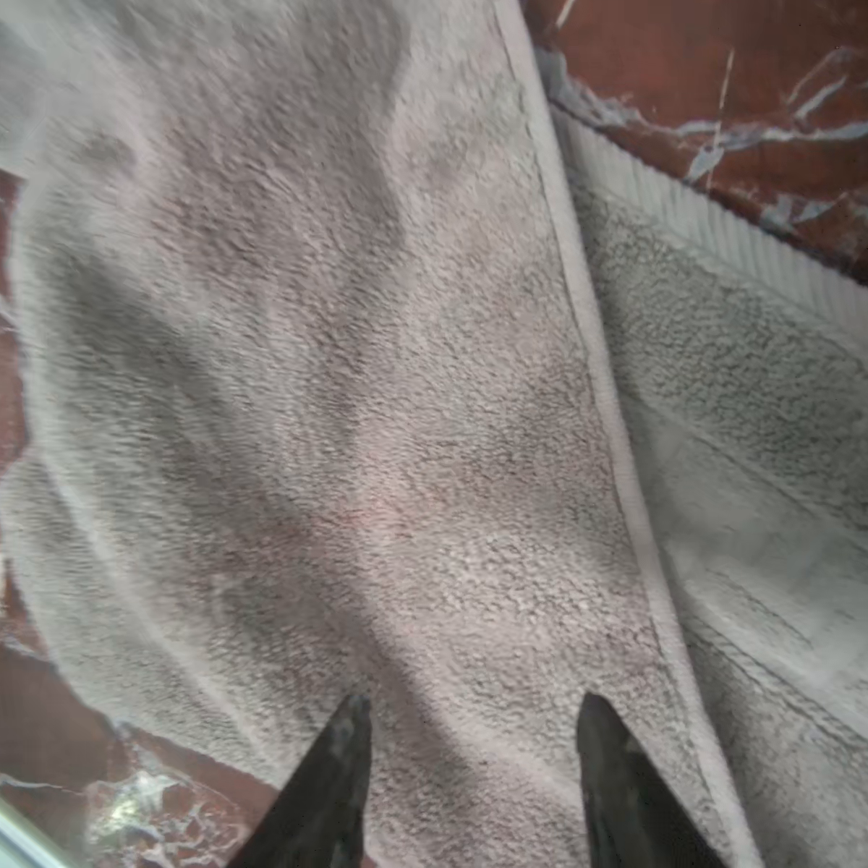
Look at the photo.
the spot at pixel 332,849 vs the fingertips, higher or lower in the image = lower
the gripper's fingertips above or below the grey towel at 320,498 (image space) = below
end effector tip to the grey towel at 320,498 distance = 8.5 cm
